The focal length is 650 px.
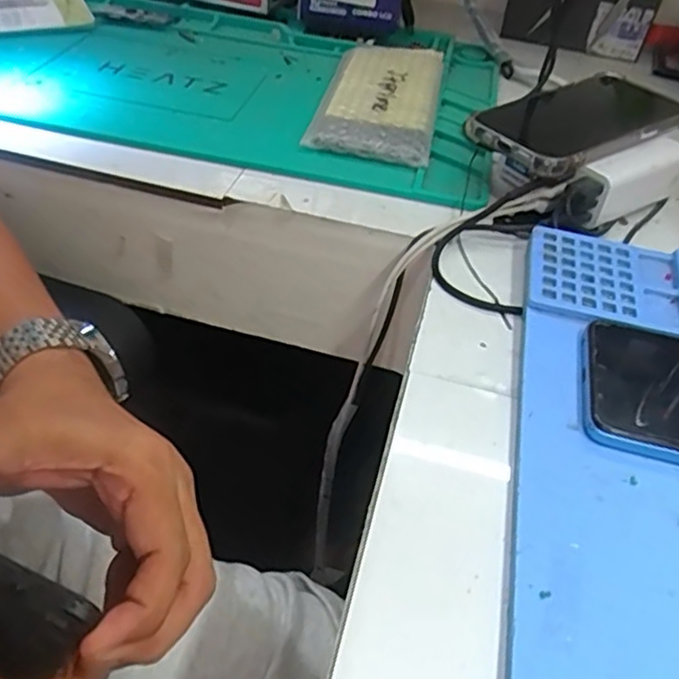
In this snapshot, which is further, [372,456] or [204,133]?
[372,456]

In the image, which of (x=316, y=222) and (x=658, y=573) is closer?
(x=658, y=573)

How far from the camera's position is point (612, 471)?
27.7 cm

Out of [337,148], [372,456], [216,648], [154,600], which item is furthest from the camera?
[372,456]

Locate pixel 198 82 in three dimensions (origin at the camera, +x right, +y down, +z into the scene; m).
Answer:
(-0.114, -0.208, 0.526)

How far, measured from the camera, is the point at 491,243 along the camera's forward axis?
0.403 metres

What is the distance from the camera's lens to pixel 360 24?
0.620m

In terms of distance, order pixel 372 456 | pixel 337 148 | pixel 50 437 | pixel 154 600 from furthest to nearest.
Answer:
1. pixel 372 456
2. pixel 337 148
3. pixel 50 437
4. pixel 154 600

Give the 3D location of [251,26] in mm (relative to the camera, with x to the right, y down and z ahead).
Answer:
(-84, -299, 623)

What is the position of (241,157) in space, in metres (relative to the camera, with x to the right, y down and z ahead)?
(-0.068, -0.126, 0.449)

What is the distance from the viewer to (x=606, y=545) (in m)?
0.251

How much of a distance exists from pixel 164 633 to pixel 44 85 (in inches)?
16.83

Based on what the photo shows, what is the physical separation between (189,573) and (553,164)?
0.298 m

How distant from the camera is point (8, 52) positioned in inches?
21.15

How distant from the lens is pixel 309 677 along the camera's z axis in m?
0.379

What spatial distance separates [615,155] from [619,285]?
10.3 cm

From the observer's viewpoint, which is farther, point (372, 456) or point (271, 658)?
point (372, 456)

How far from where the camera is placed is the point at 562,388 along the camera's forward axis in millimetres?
306

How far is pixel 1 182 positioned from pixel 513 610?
42.5 cm

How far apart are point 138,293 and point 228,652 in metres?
0.258

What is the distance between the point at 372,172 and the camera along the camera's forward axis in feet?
1.459

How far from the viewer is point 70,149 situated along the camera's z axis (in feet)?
1.507

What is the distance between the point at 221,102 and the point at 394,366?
0.246 meters
